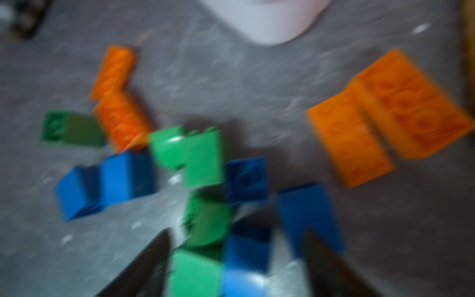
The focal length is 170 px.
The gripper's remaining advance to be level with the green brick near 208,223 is 29 millimetres.
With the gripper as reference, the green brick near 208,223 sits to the left.
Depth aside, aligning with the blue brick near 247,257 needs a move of 10 millimetres to the right and 27 millimetres down.
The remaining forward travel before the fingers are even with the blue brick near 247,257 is 7 millimetres.
